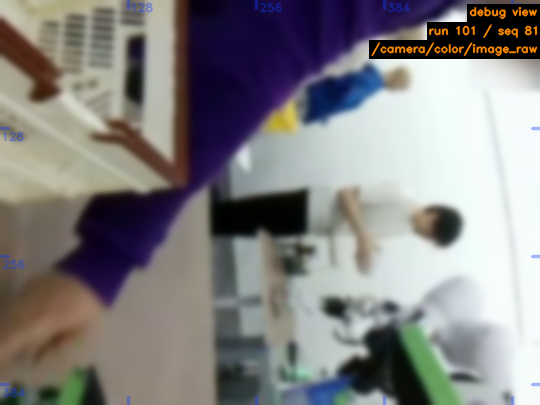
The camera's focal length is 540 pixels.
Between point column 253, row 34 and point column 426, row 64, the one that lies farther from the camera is point column 426, row 64.
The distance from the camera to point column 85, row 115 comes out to thirty centimetres.
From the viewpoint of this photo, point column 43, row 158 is thirty-five centimetres away.
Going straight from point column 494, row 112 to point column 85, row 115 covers three hundred forty-four centimetres.
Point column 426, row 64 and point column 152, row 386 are three hundred sixteen centimetres apart.
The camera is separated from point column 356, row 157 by three hundred fifty-two centimetres.
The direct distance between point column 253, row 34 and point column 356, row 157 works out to three hundred five centimetres.
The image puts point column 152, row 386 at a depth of seventy-five centimetres.
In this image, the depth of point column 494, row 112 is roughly three hundred thirty centimetres.
